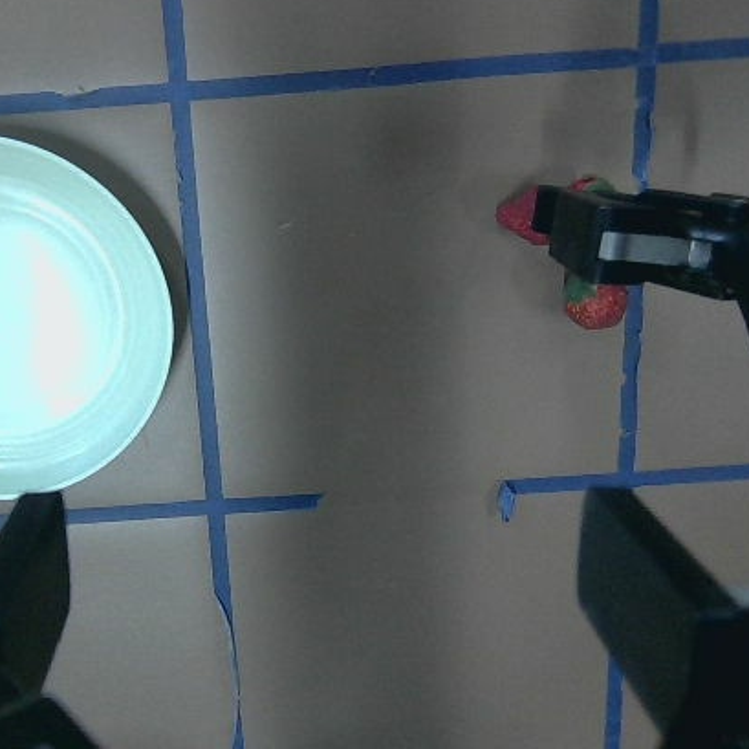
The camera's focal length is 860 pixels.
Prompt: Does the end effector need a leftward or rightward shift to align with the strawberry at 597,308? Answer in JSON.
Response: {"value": "right"}

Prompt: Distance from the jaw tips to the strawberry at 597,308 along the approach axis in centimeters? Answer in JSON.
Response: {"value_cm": 28.6}

